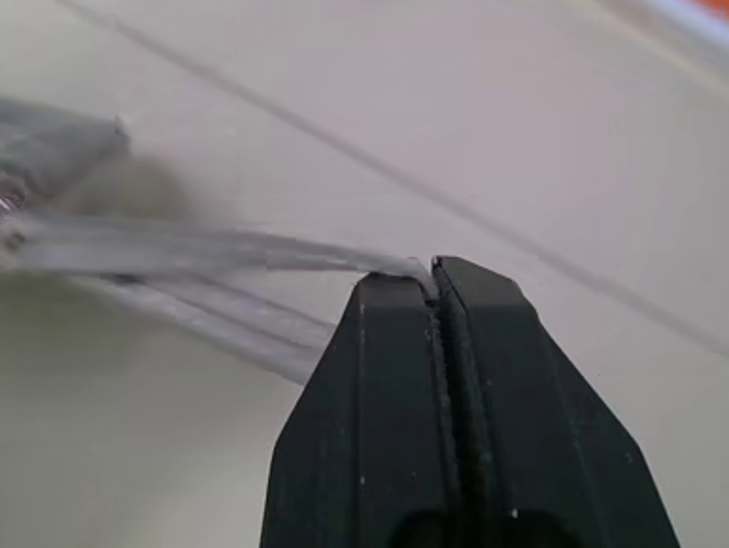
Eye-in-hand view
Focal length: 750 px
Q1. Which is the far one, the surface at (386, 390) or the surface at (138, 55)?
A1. The surface at (138, 55).

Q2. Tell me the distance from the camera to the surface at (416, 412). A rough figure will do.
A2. 7 cm.

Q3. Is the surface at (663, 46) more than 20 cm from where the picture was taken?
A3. Yes.

